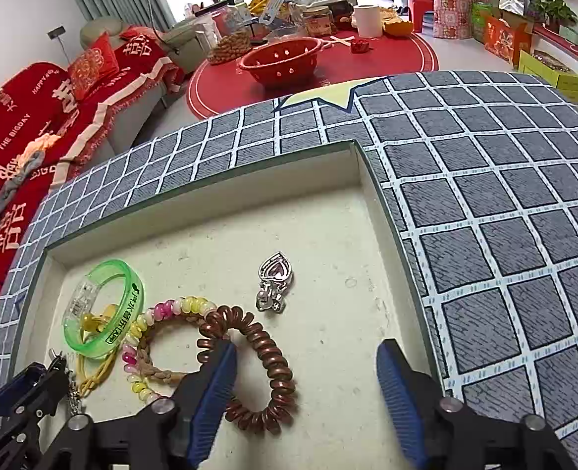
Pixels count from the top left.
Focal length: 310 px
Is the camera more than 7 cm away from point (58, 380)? Yes
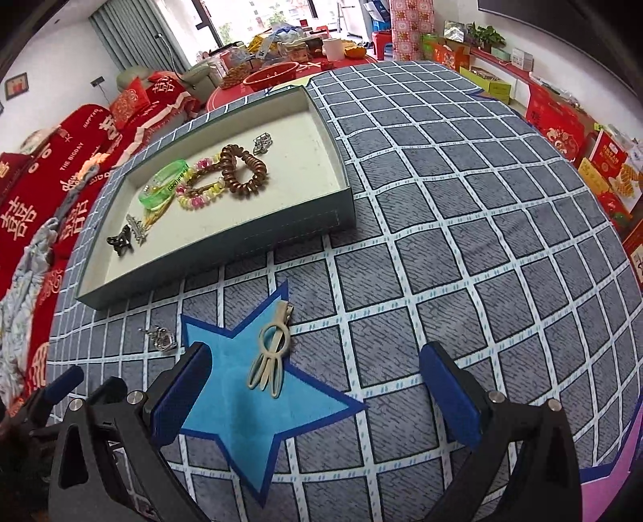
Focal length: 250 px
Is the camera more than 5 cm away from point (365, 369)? Yes
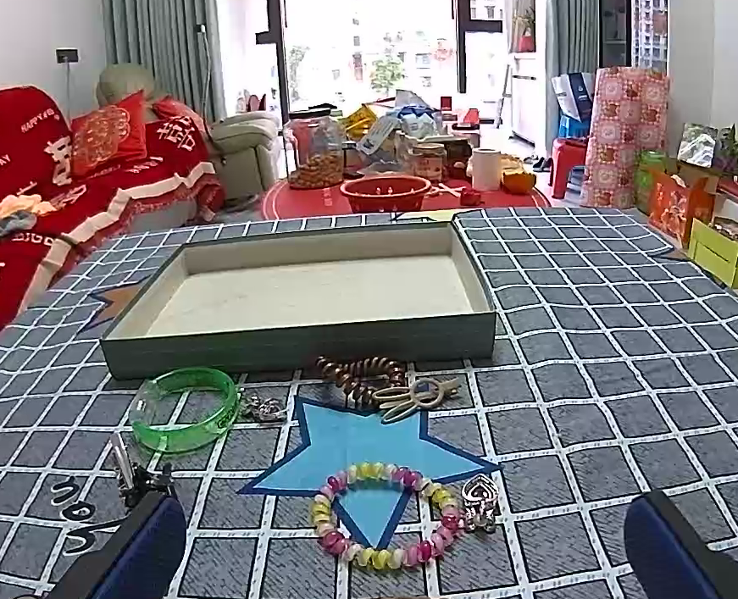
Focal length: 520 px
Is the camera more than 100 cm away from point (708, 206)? Yes
